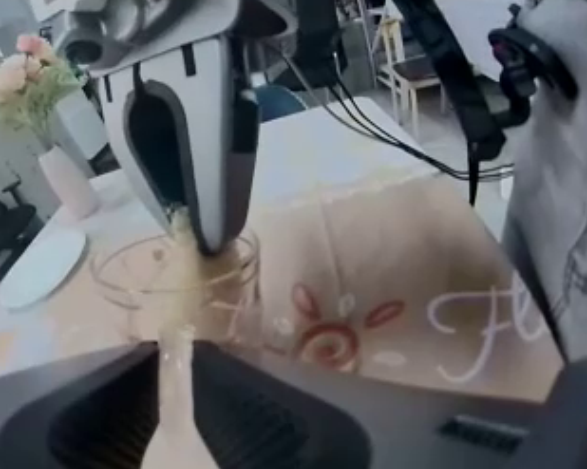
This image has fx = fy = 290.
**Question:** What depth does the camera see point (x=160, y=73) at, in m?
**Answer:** Approximately 0.104 m.

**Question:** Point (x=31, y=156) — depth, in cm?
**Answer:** Approximately 152.7 cm.

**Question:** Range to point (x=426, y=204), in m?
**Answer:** Approximately 0.266 m.

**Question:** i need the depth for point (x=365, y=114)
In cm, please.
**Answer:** Approximately 41.1 cm.

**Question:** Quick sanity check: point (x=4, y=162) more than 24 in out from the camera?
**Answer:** Yes.

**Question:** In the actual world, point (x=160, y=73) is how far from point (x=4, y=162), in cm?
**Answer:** Approximately 231.5 cm.

